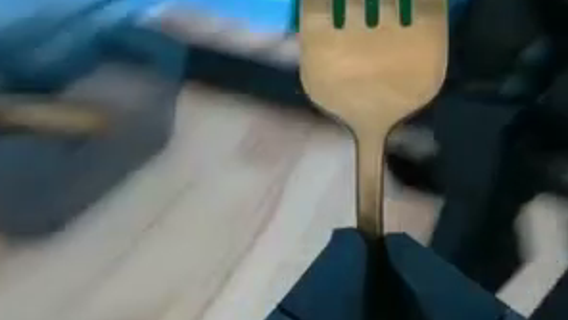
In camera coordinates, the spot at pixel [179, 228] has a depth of 43.8 cm.
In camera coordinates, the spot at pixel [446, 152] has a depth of 18.2 cm.
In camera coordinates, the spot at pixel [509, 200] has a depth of 18.1 cm.
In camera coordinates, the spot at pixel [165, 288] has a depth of 38.9 cm.
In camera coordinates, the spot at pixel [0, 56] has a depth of 52.1 cm.
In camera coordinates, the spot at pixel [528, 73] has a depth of 18.9 cm.
